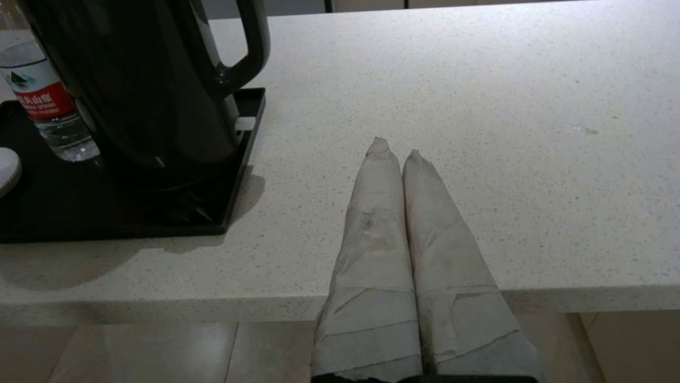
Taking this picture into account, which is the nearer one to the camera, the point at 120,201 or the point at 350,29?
the point at 120,201

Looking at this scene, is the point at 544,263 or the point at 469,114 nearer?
the point at 544,263

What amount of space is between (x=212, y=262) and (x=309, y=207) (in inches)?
3.80

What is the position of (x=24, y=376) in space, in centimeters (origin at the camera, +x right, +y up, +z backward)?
(-80.7, -47.4, -112.1)

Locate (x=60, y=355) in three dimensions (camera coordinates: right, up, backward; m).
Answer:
(-0.788, -0.464, -1.232)

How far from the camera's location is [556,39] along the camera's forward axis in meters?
0.587

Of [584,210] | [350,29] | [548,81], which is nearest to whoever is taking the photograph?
[584,210]

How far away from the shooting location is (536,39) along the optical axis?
588 mm

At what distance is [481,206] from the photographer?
14.60 inches

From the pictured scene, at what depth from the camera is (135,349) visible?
4.019ft

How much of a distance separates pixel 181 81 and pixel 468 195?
0.267 meters

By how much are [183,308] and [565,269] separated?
30.1 centimetres

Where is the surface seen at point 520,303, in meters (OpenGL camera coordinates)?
(0.142, -0.087, -0.319)

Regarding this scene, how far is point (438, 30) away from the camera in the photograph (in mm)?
636

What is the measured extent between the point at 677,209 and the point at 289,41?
54.3cm

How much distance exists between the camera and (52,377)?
1191 millimetres

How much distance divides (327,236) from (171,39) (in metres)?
0.200

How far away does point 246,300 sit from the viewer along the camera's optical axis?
33.2 centimetres

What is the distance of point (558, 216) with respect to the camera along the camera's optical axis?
1.157 ft

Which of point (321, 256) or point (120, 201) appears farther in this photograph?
point (120, 201)

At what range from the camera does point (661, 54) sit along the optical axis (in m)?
0.531

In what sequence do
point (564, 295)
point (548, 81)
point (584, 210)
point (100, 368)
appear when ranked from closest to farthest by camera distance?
point (564, 295) < point (584, 210) < point (548, 81) < point (100, 368)

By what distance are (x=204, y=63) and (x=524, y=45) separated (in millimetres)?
443
